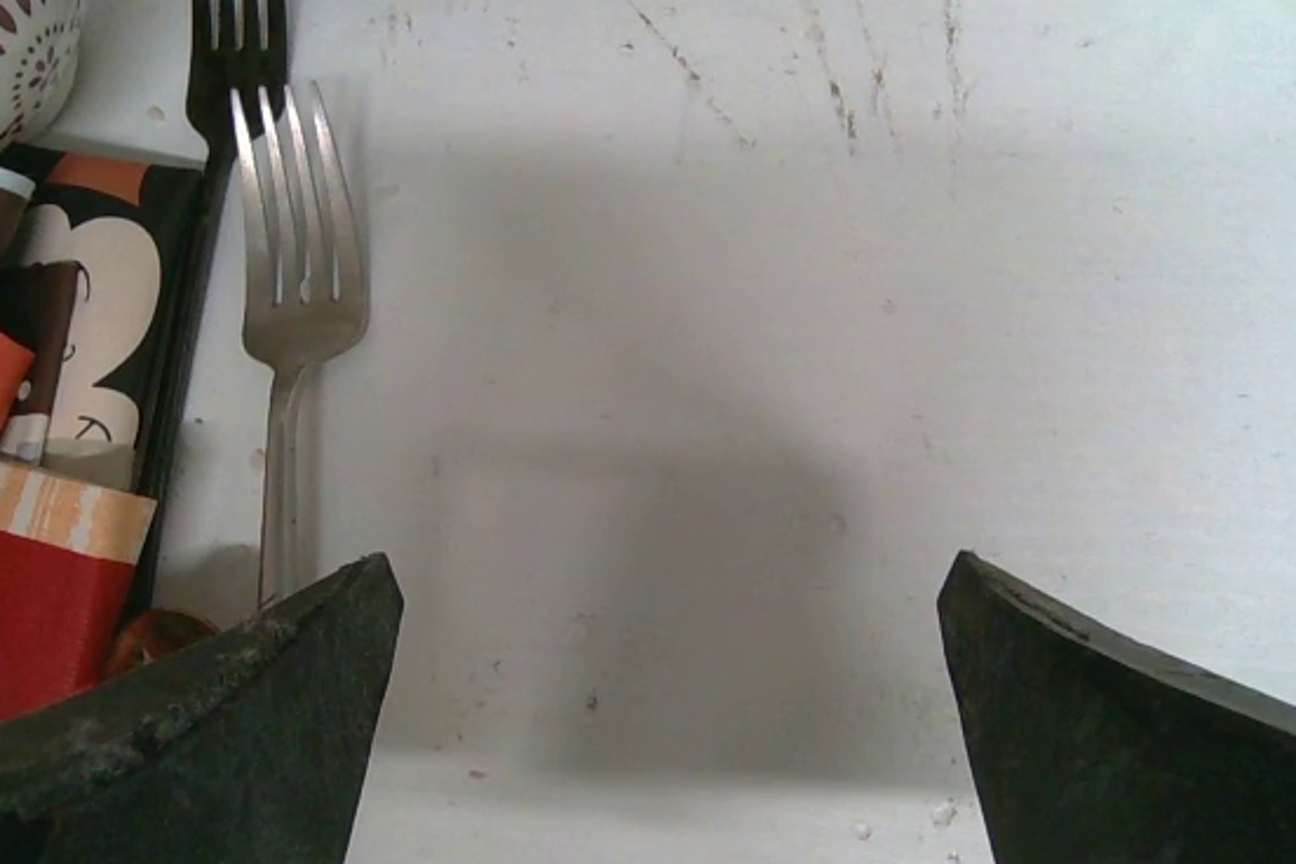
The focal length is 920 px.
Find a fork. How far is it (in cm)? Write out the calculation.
Pixel: (304, 257)
Edge pixels: (248, 348), (358, 342)
Span in pixels = sqrt((358 - 248)**2 + (348 - 342)**2) = 110 px
Physical span ~ 2.3 cm
Distance from the camera = focal length * physical span / span in pixels = 920 * 2.3 / 110 = 19.2 cm
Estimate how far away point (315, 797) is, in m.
0.105
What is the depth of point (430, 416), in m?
0.187
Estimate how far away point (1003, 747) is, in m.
0.115
